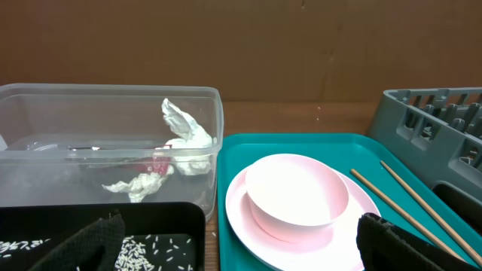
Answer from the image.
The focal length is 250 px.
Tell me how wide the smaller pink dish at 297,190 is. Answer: 11.3cm
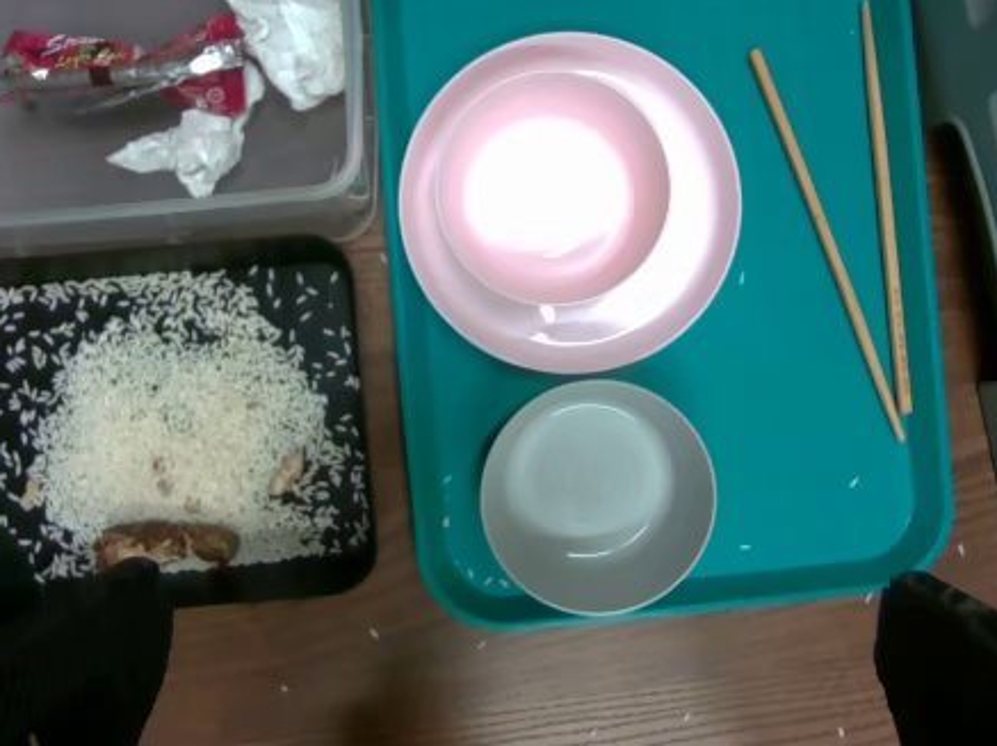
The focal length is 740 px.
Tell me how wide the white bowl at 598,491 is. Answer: 12.1cm
